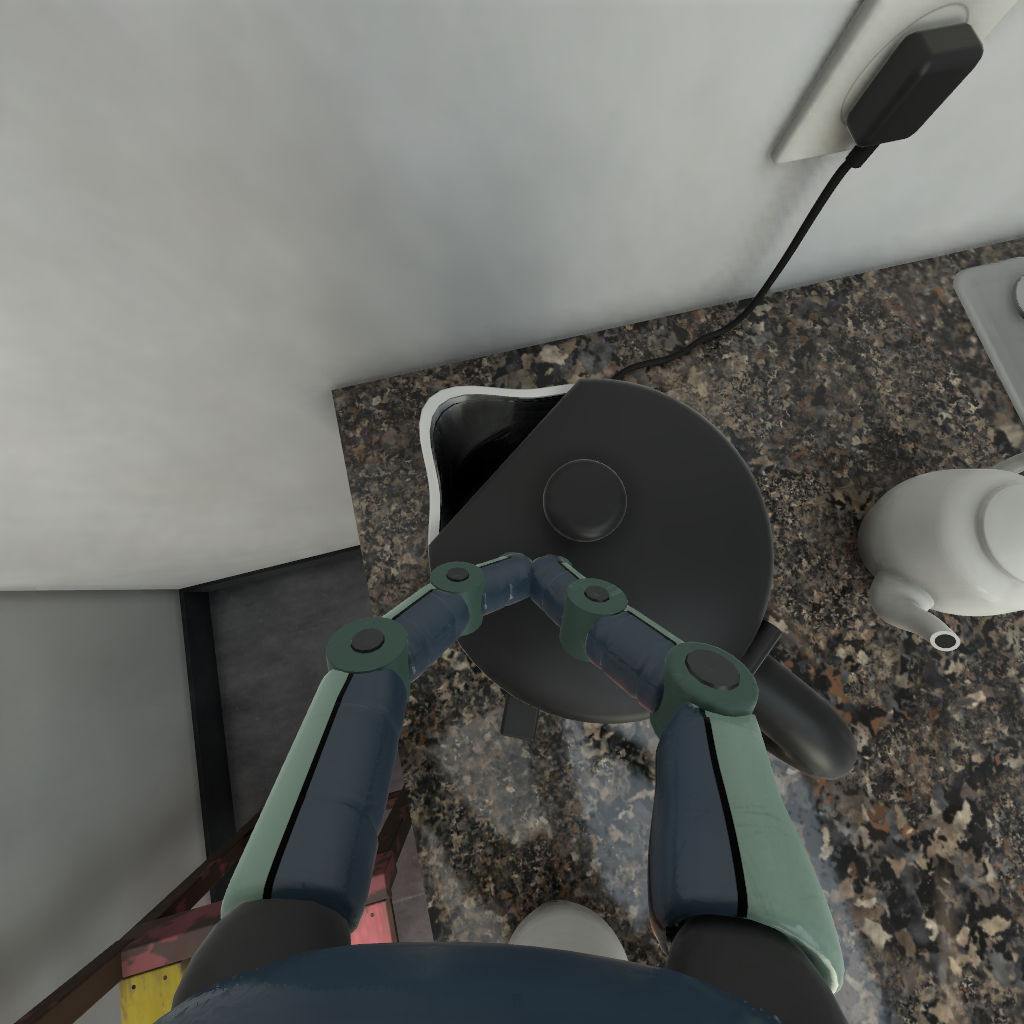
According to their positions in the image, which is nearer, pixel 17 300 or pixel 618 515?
pixel 618 515

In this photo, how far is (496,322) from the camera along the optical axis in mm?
343

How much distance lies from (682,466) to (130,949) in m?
1.139

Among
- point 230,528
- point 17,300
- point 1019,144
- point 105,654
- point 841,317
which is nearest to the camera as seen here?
point 17,300

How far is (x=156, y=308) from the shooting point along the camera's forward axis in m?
0.248

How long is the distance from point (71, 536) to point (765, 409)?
0.894m

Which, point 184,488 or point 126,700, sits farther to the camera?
point 126,700

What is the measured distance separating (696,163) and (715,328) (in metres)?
0.177

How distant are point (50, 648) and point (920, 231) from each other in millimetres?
1448

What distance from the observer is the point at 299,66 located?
0.159 m

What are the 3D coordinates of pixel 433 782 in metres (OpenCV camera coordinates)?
(-0.062, 0.214, 0.316)

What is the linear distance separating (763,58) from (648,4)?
7.5 cm

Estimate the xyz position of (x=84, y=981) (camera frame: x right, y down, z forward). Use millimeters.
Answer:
(-655, 719, 612)

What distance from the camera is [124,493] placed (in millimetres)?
479

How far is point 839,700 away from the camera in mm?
333

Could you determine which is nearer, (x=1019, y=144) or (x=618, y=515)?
(x=618, y=515)

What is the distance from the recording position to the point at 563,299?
0.336 metres

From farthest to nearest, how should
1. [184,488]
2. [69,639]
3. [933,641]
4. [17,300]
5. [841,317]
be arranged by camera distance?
[69,639] → [184,488] → [841,317] → [933,641] → [17,300]

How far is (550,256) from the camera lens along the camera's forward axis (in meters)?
0.287

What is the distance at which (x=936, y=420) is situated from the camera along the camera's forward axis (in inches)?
14.98

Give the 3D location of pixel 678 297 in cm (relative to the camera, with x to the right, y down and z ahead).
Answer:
(15.6, -20.1, 37.4)

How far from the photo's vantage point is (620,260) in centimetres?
30.8

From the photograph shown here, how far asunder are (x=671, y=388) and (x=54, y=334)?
45.6 cm
